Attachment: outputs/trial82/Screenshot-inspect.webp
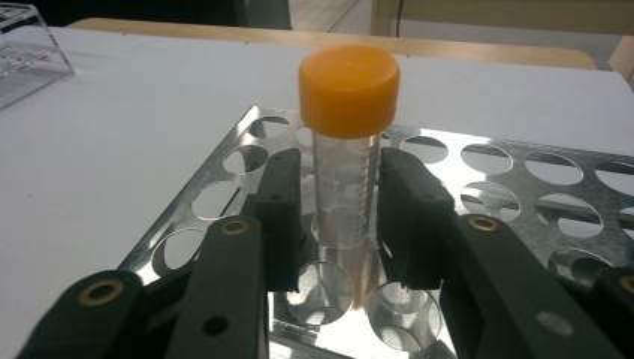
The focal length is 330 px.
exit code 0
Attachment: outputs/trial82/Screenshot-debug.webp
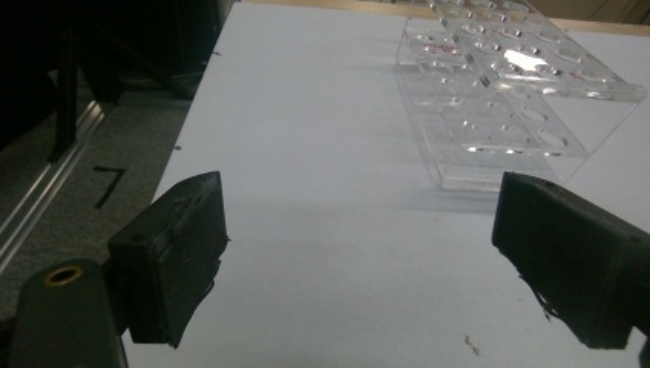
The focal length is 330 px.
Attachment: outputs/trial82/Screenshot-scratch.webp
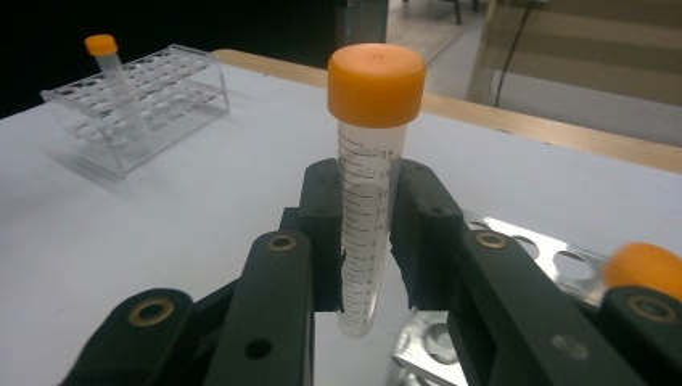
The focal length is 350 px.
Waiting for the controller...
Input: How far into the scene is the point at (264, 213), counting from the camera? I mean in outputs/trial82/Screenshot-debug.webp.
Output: 0.177 meters
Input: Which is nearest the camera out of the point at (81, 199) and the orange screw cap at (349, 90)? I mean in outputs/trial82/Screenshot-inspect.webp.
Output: the orange screw cap at (349, 90)
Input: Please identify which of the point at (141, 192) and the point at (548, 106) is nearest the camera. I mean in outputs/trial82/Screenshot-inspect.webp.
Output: the point at (141, 192)
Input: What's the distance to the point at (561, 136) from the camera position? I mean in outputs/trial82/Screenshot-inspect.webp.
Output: 0.244 meters
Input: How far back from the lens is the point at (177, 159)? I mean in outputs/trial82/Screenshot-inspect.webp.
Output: 0.254 meters
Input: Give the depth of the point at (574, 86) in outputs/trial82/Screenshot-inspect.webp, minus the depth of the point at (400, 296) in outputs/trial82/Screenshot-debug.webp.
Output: 0.140 meters
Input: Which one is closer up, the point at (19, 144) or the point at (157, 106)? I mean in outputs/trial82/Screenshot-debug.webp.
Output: the point at (19, 144)
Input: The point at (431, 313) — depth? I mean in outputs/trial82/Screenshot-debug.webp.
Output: 0.148 meters
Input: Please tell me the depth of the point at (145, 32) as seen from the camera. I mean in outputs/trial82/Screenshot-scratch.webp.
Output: 1.001 meters
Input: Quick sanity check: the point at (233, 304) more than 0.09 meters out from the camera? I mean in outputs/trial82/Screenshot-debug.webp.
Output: yes
